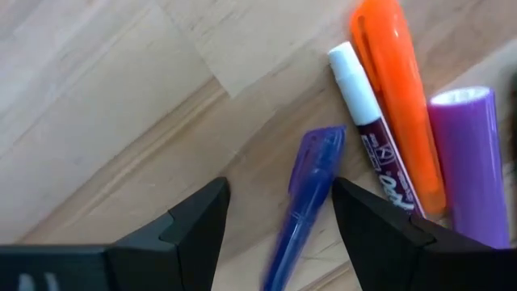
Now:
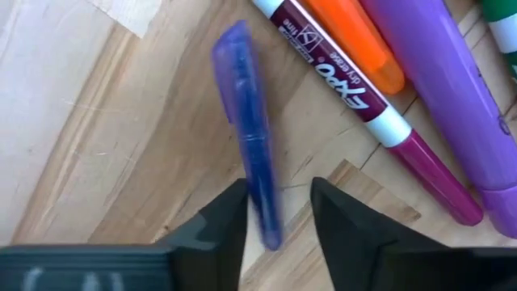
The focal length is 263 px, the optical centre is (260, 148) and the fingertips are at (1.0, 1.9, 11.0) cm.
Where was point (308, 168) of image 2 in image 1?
[336, 248]
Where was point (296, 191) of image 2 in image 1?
[318, 263]
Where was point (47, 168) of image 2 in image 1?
[89, 182]
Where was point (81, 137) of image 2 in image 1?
[138, 164]
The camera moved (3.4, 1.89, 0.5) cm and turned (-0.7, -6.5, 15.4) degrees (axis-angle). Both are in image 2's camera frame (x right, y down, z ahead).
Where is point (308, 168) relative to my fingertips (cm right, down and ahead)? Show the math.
In image 1: (336, 248)
Lens distortion: small
Corrected for the turn = (336, 248) rotated by (0.7, 6.5, -15.4) degrees = (394, 220)
Disparity in x = 394 − 308 = 86 px
Pixels from centre = 394 − 260 = 134 px
Depth = (focal length × move right − pixels from centre × move ahead) ÷ disparity = (263 × 3.4 − 134 × 0.5) ÷ 86 = (894.2 − 67) ÷ 86 = 827.2 ÷ 86 = 9.6 cm
Right of the camera = (x − centre x) × depth ÷ focal length = (308 − 260) × 9.6 ÷ 263 = 1.8 cm
Down from the camera = (y − centre y) × depth ÷ focal length = (168 − 148) × 9.6 ÷ 263 = 0.7 cm
Offset = (right, down, depth) − fingertips = (1.8, 0.7, 9.6) − (1.0, 1.9, 11.0) = (0.8, -1.2, -1.4) cm
Would closing now pinch that exact spot? maybe
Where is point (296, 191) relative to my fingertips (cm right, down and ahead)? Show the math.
In image 1: (318, 263)
Lens distortion: small
Corrected for the turn = (318, 263) rotated by (0.7, 6.5, -15.4) degrees = (379, 239)
Disparity in x = 379 − 296 = 83 px
Pixels from centre = 379 − 260 = 119 px
Depth = (focal length × move right − pixels from centre × move ahead) ÷ disparity = (263 × 3.4 − 119 × 0.5) ÷ 83 = (894.2 − 59.5) ÷ 83 = 834.7 ÷ 83 = 10.1 cm
Right of the camera = (x − centre x) × depth ÷ focal length = (296 − 260) × 10.1 ÷ 263 = 1.4 cm
Down from the camera = (y − centre y) × depth ÷ focal length = (191 − 148) × 10.1 ÷ 263 = 1.7 cm
Offset = (right, down, depth) − fingertips = (1.4, 1.7, 10.1) − (1.0, 1.9, 11.0) = (0.4, -0.2, -0.9) cm
Would closing now pinch that exact spot? yes
